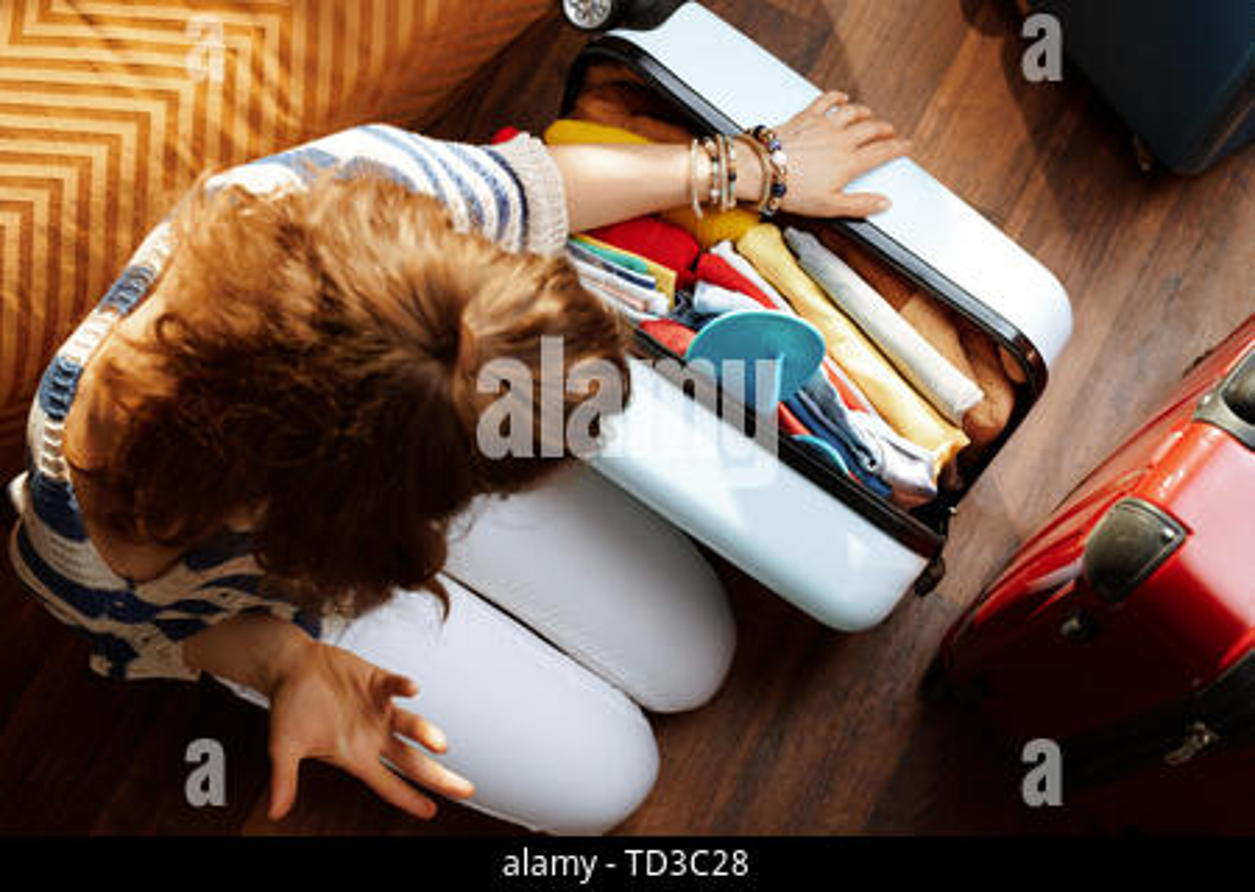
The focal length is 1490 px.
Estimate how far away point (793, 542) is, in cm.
117.7
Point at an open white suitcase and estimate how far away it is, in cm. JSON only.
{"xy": [790, 483], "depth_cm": 117.8}
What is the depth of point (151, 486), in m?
0.981
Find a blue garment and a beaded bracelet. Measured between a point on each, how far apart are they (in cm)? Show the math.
Blue garment: pixel (835, 444), depth: about 124.2 cm
Beaded bracelet: pixel (773, 168), depth: about 128.4 cm
Gap across the image: about 24.3 cm
Depth gap = 128.4 - 124.2 = 4.2 cm
Distance = sqrt(gap across the image^2 + depth gap^2) = sqrt(24.3^2 + 4.2^2) = 24.7 cm
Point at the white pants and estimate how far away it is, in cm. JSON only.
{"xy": [556, 650], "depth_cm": 142.3}
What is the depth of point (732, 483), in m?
1.178
